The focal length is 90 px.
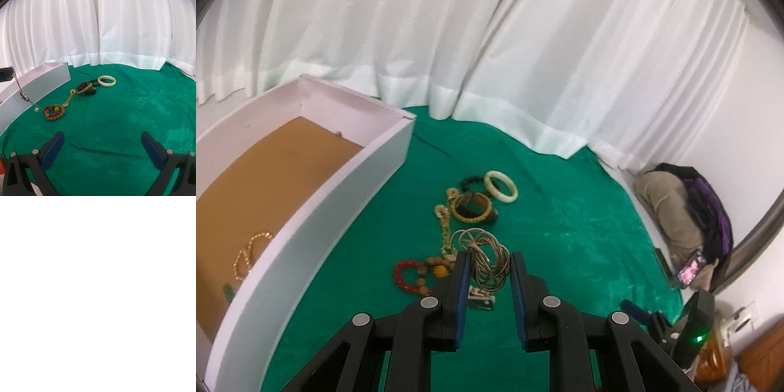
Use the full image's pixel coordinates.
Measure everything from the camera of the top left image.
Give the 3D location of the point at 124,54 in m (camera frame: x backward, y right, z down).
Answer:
(-0.540, 0.172, -0.290)

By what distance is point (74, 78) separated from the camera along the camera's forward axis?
48.3cm

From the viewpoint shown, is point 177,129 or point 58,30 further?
point 58,30

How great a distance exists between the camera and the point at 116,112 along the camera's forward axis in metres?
0.252

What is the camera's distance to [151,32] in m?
0.376

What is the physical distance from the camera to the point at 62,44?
24.10 inches

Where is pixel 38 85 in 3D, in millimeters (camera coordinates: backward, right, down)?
(-337, -254, -57)

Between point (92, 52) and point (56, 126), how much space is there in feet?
1.685

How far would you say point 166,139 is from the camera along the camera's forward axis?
156 millimetres

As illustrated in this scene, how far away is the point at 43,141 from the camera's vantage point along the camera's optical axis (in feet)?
0.628

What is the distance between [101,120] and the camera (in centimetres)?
23.4

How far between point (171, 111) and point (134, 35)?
46.6 cm

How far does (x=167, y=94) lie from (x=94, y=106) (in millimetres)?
282

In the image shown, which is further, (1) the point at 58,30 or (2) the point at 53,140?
(1) the point at 58,30

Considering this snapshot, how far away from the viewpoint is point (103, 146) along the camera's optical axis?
17.6cm

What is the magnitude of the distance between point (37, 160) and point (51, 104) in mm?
301

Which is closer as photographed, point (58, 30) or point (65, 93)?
point (65, 93)
